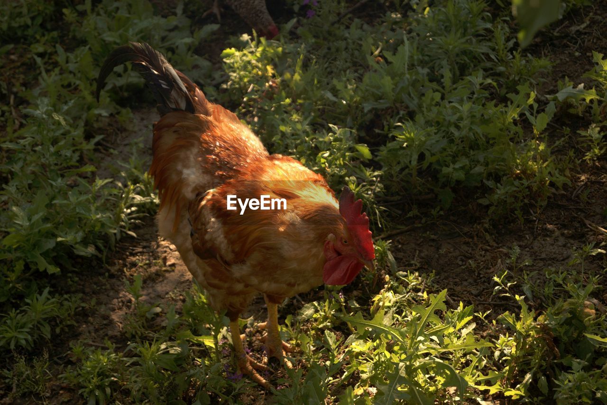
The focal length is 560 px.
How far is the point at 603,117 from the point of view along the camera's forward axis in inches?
180

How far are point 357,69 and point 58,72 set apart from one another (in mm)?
3145

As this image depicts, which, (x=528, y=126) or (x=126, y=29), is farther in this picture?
(x=126, y=29)

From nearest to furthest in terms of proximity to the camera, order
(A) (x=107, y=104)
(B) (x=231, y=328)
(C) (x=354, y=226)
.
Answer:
(C) (x=354, y=226) < (B) (x=231, y=328) < (A) (x=107, y=104)

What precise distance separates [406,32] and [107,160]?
3329 millimetres

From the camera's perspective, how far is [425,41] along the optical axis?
5.34 meters

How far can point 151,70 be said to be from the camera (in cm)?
403

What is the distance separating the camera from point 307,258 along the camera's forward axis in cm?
311

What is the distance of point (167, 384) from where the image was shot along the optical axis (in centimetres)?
359

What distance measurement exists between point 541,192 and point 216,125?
2.48 metres

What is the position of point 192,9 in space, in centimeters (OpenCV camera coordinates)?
(-136, -237, 684)

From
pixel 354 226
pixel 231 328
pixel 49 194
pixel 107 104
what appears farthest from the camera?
pixel 107 104

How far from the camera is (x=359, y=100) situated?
5078mm

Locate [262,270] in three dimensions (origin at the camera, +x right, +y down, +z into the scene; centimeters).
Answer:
(-24, 39, 321)

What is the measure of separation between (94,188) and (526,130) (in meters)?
3.73

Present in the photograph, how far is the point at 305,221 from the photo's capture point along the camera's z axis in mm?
3145

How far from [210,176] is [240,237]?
0.58m

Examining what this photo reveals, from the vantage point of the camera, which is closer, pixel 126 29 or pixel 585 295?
pixel 585 295

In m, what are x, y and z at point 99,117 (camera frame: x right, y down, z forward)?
(-2.10, -0.87, 5.73)

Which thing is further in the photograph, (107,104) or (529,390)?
(107,104)

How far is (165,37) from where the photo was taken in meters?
6.36

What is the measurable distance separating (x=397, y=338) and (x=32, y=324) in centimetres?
256

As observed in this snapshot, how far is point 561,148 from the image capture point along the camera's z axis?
460 cm
